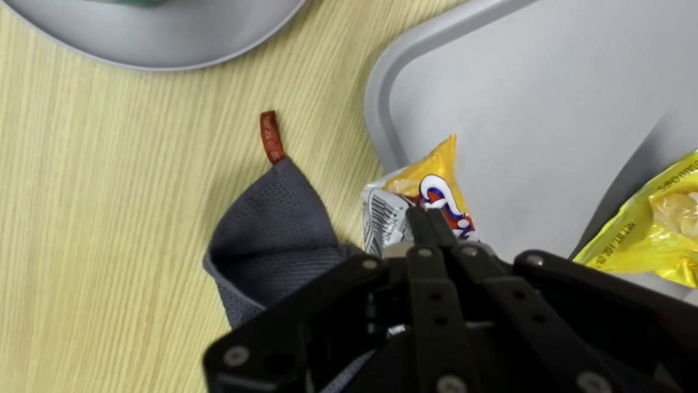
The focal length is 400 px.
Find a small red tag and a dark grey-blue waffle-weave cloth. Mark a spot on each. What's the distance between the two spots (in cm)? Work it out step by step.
Small red tag: at (268, 119), depth ≈ 29.8 cm
Dark grey-blue waffle-weave cloth: at (275, 247), depth ≈ 32.6 cm
Difference across the image ≈ 9.9 cm
Depth difference = 32.6 - 29.8 = 2.8 cm
Distance = √(difference across the image² + depth difference²) = √(9.9² + 2.8²) = 10.3 cm
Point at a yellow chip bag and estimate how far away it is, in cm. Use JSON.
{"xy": [645, 242], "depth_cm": 31.7}
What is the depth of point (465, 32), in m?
0.290
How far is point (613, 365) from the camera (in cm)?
8.7
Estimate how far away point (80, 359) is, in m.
0.372
